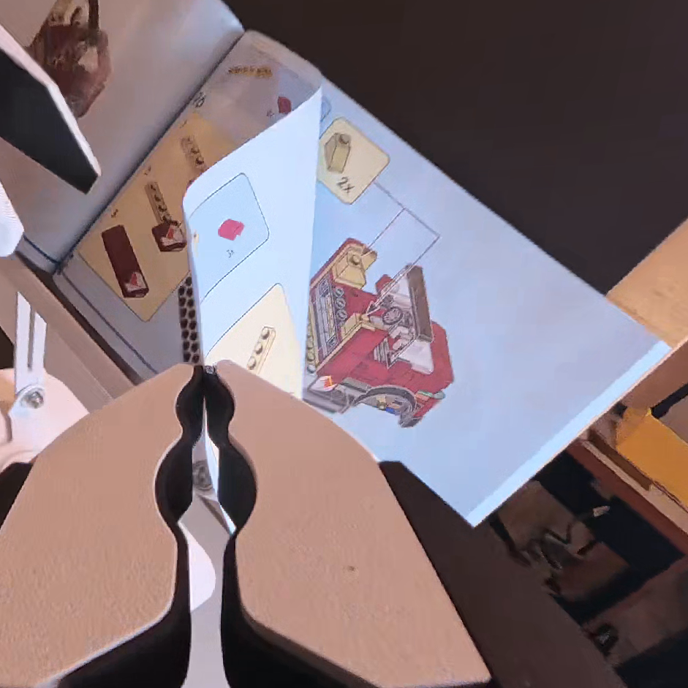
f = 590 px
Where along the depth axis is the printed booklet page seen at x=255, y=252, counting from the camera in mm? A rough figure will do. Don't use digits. one hundred forty-three millimetres
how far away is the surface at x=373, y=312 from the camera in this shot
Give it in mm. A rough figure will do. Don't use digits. two hundred fifteen millimetres
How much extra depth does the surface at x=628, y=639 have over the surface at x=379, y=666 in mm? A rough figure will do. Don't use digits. one thousand seven hundred forty-eight millimetres
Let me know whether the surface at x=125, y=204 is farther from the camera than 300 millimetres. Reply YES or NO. NO
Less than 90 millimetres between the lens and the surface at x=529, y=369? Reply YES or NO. NO
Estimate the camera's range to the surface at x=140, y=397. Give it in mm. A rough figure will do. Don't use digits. one hundred five millimetres
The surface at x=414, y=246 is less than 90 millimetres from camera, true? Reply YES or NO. NO
